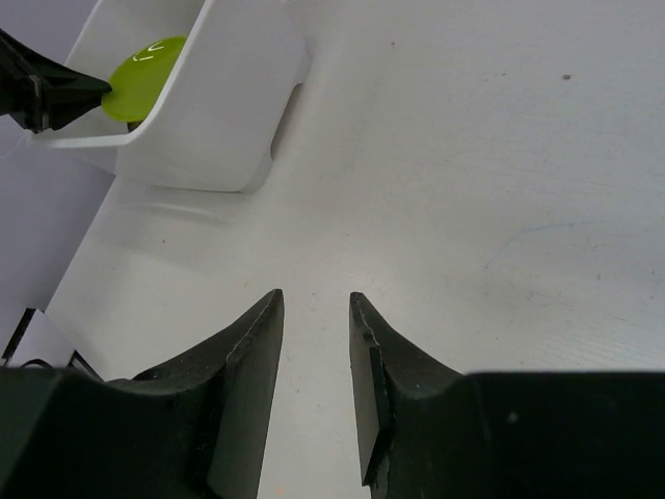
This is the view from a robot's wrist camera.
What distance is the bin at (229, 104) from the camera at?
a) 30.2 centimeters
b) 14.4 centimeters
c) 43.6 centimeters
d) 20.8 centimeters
c
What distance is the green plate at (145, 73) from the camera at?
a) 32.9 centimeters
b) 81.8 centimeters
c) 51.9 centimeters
c
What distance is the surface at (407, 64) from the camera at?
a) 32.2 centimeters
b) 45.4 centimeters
b
